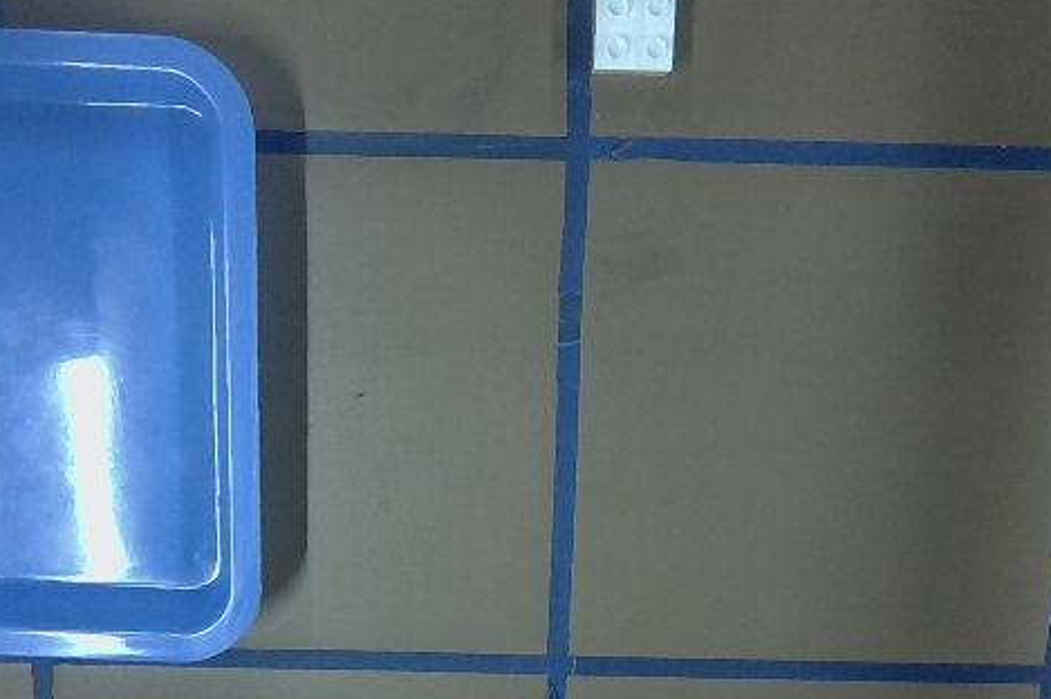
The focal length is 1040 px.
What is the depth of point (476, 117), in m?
0.440
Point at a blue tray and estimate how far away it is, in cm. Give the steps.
Pixel: (34, 424)
Endpoints: (33, 32), (33, 655)
Size in pixels = 655 - 32 = 623 px
Real size ≈ 26.3 cm
Depth = focal length * real size / size in pixels = 1040 * 26.3 / 623 = 43.9 cm
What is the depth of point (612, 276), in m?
0.455
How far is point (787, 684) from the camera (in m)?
0.499
